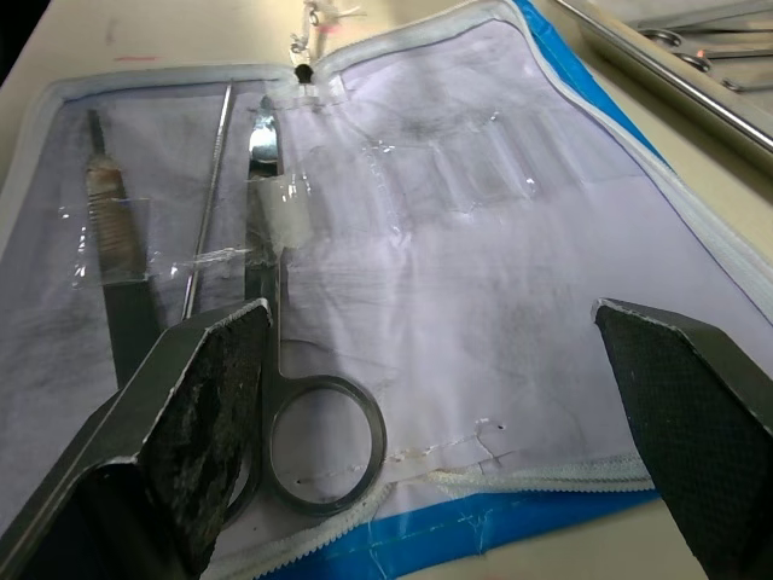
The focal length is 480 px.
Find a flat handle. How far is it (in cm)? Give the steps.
Location: (115, 243)
Endpoints: (97, 250), (140, 243)
Apparent size = √((140 − 97)² + (250 − 243)²) = 44 px
True size ≈ 1.0 cm
Depth = focal length × true size / apparent size = 480 × 1.0 / 44 = 10.9 cm
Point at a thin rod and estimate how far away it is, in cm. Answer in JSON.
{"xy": [208, 206], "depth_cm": 12.4}
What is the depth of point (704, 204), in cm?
12.4
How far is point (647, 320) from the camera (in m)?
0.083
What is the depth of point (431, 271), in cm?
11.1
